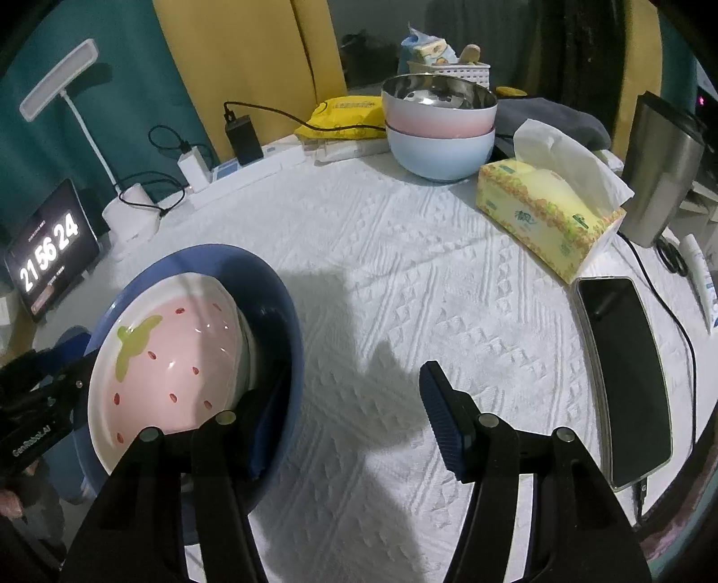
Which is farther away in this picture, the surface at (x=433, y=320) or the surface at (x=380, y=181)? The surface at (x=380, y=181) lies farther out.
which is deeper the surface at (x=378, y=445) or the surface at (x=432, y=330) The surface at (x=432, y=330), by depth.
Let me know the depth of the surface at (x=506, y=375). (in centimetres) That's 14.8 cm.
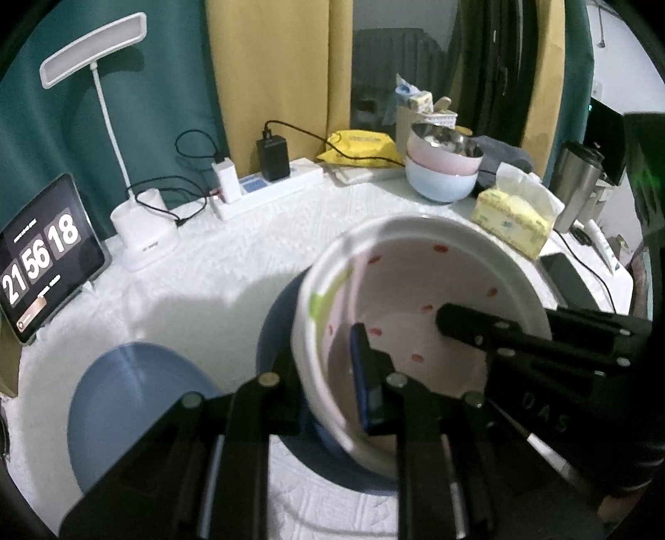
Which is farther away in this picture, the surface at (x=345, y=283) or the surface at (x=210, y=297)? The surface at (x=210, y=297) lies farther out.
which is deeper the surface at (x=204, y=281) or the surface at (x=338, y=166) The surface at (x=338, y=166), by depth.
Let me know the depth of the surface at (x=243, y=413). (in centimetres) That's 6.1 cm.
